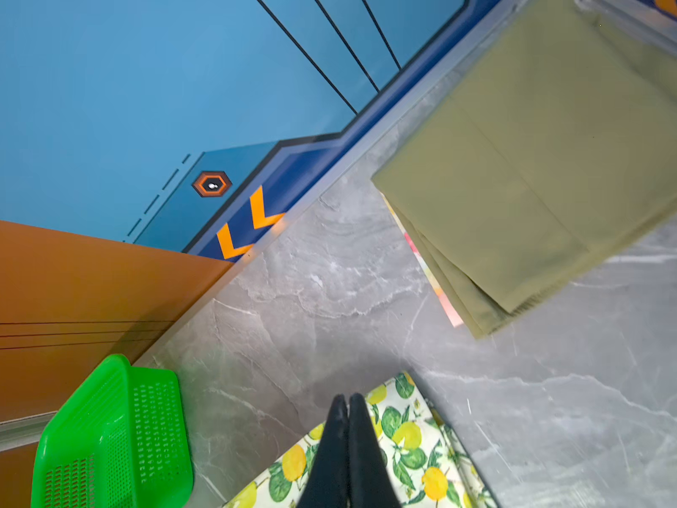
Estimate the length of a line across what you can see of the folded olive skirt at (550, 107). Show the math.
True span: about 19.0 cm
Edge pixels: (500, 34), (638, 238)
Apparent span = sqrt((638 - 500)^2 + (238 - 34)^2) = 246 px
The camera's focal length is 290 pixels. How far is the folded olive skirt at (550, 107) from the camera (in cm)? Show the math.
Depth = focal length * true span / apparent span = 290 * 19.0 / 246 = 22.4 cm
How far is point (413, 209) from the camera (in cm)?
29.0
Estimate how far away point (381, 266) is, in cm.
34.2
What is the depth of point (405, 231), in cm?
33.1
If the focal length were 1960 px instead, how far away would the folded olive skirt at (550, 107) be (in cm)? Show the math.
Depth = focal length * true span / apparent span = 1960 * 19.0 / 246 = 151.4 cm
